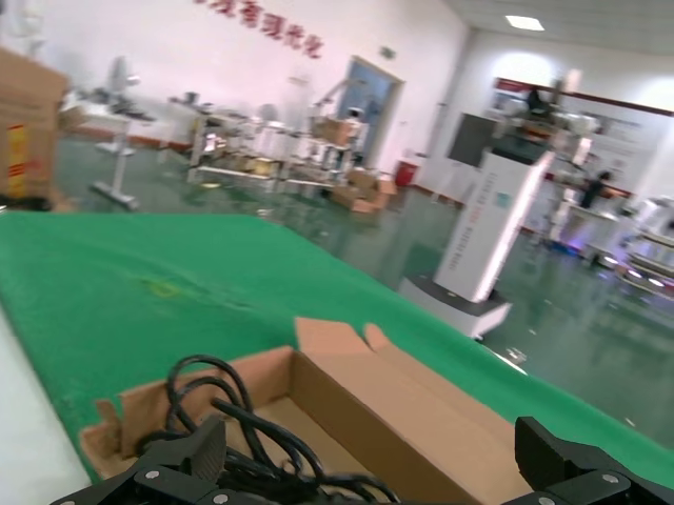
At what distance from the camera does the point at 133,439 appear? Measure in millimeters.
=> Approx. 308 mm.
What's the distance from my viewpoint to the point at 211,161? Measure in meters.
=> Approx. 4.633 m.
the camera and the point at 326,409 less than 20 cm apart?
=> No.
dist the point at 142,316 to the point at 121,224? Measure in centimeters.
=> Approx. 30.0 cm.
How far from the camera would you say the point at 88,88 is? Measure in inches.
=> Approx. 149.8 in.
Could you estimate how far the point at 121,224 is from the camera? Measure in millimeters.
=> Approx. 716 mm.
